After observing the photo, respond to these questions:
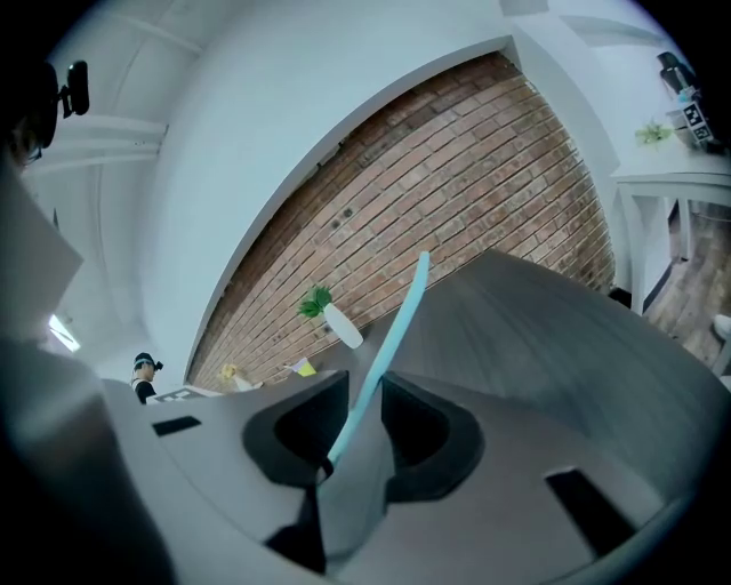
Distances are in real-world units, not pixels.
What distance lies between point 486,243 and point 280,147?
0.872 meters

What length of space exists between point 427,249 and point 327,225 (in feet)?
1.415

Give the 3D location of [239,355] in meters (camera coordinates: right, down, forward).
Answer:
(-1.085, 0.583, 1.228)

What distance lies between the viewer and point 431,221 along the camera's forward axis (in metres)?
0.612

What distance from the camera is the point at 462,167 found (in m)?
0.519

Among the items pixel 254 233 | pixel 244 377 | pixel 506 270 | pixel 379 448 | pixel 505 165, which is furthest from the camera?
pixel 244 377

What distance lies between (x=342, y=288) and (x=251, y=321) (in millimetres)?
732

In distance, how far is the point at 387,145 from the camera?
55.1cm

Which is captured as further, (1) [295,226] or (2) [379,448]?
(1) [295,226]

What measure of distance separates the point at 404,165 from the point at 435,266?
415 millimetres

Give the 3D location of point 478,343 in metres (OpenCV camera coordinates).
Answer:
(0.221, 0.109, 0.297)

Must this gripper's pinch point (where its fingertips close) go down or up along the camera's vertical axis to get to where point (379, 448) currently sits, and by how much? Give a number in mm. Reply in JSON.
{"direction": "down", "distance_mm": 228}

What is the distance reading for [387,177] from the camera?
23.40 inches

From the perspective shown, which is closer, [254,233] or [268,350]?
[254,233]

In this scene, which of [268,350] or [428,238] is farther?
[268,350]

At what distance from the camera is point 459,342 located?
33.6 cm

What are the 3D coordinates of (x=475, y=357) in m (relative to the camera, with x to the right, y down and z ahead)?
(0.202, 0.128, 0.274)

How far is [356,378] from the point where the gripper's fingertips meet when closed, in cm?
44.1

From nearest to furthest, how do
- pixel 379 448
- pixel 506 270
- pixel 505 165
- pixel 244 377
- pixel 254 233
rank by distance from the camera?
pixel 379 448 → pixel 506 270 → pixel 505 165 → pixel 254 233 → pixel 244 377

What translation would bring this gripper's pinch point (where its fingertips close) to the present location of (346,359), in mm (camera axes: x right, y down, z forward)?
(-68, 226, 535)

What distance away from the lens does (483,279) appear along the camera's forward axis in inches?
18.07

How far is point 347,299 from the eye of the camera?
805 mm

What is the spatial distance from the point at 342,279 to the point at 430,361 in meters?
0.534

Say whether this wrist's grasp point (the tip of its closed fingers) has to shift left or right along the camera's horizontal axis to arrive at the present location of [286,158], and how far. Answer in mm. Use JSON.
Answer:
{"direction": "left", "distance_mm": 287}

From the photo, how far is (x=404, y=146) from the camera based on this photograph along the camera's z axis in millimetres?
540

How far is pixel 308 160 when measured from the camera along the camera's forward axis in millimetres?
536

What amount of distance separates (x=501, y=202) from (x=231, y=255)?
121.0 centimetres
